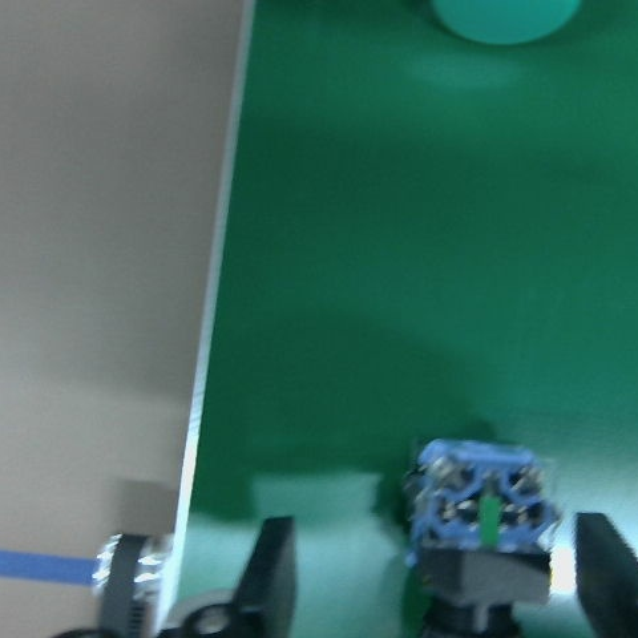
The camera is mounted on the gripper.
the green round-capped plastic button horizontal side vs hand	Right.
the green round-capped plastic button camera distance	17.3 cm.
Wrist-cam up/down from the tool axis toward the green round-capped plastic button	Up.
